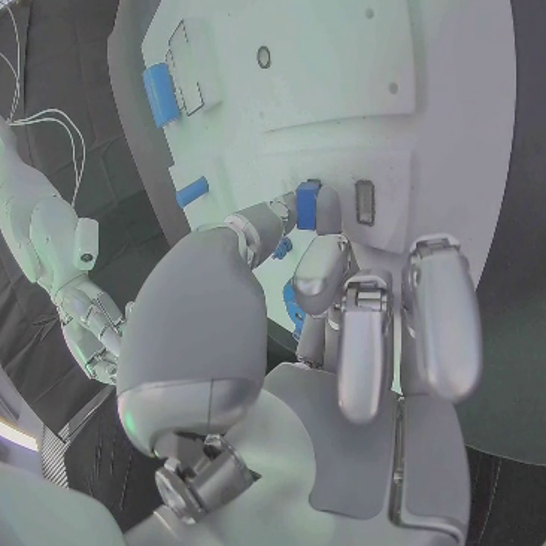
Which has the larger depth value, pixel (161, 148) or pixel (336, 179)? pixel (161, 148)
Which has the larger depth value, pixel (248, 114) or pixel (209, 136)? pixel (209, 136)
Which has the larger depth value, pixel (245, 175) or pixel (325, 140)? pixel (245, 175)
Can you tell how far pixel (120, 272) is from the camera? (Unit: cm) 88.7
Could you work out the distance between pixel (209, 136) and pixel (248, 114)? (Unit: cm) 7.1
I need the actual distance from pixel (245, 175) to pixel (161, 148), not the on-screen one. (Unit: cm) 24.5
